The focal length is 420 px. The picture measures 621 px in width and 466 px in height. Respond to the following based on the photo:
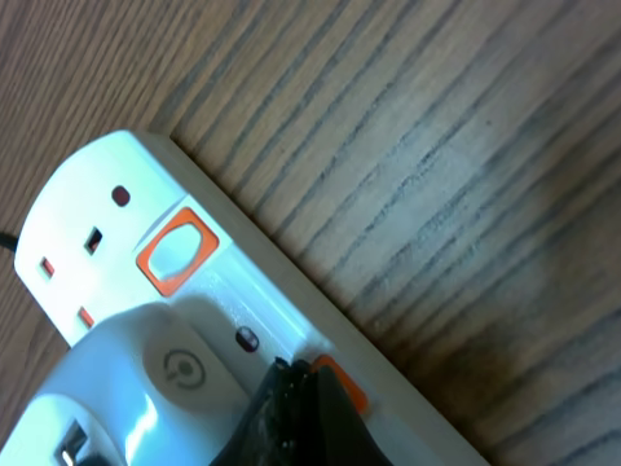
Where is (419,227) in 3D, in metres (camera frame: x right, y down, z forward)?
(0.028, -0.001, 0.109)

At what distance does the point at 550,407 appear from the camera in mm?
101

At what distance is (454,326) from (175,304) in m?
0.07

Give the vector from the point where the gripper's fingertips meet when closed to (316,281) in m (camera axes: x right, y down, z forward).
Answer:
(0.002, -0.020, 0.027)

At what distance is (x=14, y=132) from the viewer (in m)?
0.17

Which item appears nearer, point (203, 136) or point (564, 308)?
point (564, 308)

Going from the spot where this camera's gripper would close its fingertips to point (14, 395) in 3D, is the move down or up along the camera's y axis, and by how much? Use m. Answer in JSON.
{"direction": "down", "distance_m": 0.040}

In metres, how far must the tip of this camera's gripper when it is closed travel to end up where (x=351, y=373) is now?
0.01

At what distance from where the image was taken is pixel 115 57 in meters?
0.15

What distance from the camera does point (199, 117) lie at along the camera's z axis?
13.4 centimetres

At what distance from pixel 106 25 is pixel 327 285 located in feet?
0.40

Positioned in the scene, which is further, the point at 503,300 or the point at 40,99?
the point at 40,99

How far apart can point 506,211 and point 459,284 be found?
0.83 inches

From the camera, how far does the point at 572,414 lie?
0.324ft

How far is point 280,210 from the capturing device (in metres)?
0.12

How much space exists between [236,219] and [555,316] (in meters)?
0.09

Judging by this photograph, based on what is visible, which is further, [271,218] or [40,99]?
[40,99]

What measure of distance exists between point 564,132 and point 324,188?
0.06 metres

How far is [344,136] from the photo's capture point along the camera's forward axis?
115 mm

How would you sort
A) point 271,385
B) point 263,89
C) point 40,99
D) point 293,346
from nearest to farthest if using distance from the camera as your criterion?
1. point 271,385
2. point 293,346
3. point 263,89
4. point 40,99

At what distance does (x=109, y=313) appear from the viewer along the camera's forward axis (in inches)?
4.79

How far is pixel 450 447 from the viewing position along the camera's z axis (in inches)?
3.91

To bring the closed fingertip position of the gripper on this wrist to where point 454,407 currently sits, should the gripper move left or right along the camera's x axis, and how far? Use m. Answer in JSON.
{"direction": "right", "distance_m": 0.038}

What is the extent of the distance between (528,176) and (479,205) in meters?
0.01

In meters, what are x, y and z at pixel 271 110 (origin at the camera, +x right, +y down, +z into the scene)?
(-0.012, -0.036, 0.123)

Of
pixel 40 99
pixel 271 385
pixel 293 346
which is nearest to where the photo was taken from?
pixel 271 385

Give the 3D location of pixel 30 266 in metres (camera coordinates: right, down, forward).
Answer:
(-0.091, 0.011, 0.136)
